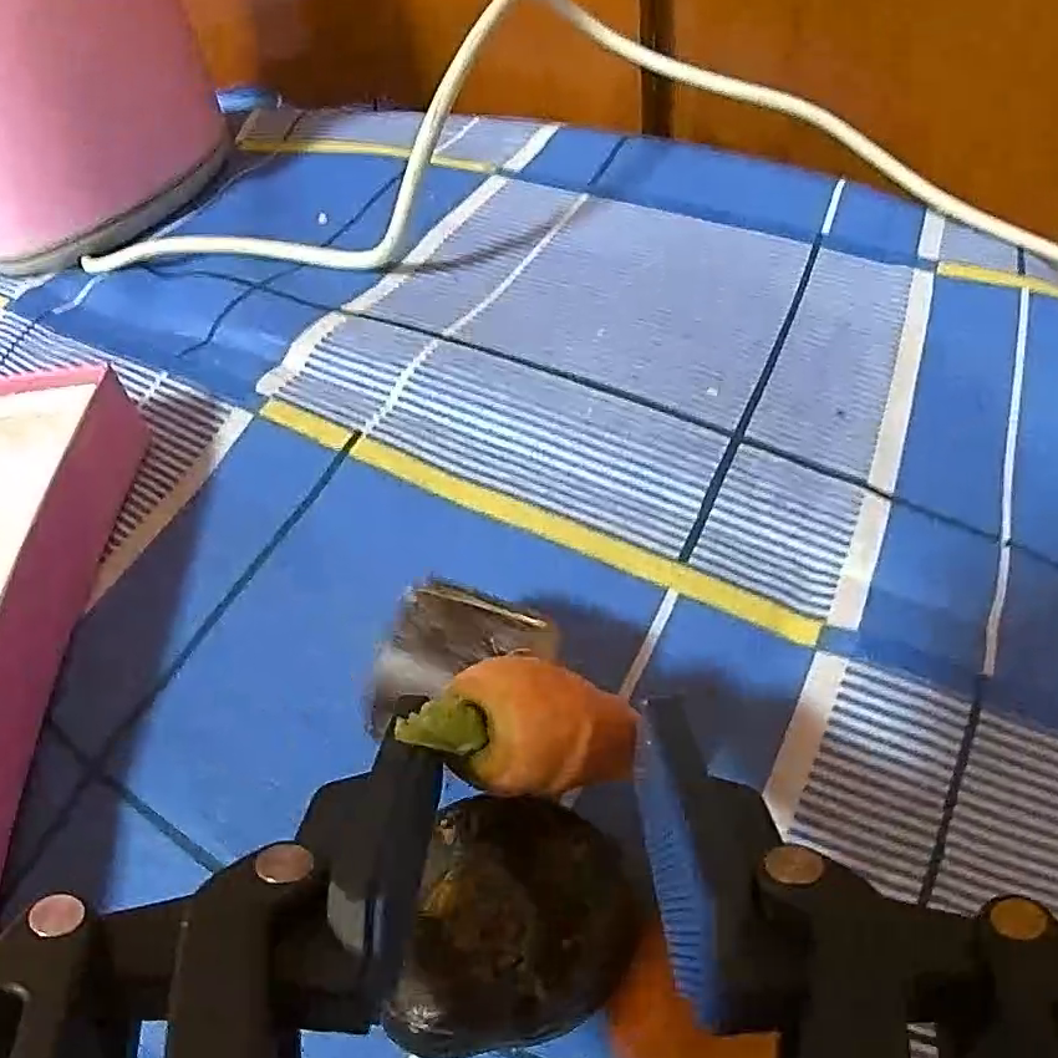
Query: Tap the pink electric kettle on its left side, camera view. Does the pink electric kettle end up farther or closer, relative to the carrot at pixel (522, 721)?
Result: closer
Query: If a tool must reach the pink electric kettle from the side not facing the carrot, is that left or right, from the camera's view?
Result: left
